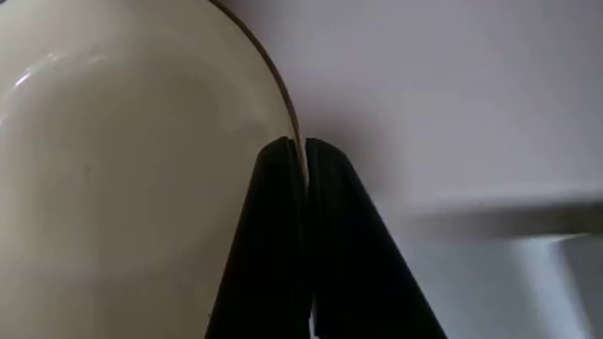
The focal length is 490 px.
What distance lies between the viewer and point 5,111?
0.173 m

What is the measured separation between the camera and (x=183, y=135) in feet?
0.540

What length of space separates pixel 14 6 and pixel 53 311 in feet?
0.353

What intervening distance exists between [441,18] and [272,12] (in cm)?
7.3

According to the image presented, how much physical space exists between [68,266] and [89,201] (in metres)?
0.025

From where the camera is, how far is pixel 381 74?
0.207m

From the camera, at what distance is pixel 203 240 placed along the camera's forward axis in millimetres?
162

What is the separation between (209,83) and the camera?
0.163m

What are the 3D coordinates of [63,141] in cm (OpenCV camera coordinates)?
(-8.4, -1.0, 17.0)

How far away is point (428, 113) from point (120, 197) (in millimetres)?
122

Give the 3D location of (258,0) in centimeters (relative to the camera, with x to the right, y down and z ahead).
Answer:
(-1.9, -7.7, 22.5)

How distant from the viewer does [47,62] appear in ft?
0.562

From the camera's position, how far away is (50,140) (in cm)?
17.1

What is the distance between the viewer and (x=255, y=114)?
15.9 centimetres

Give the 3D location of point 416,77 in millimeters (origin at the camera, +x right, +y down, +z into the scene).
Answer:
(47, -38, 204)

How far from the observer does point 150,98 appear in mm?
167

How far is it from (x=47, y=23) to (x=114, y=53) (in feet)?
0.086

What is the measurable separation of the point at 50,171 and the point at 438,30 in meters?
0.161
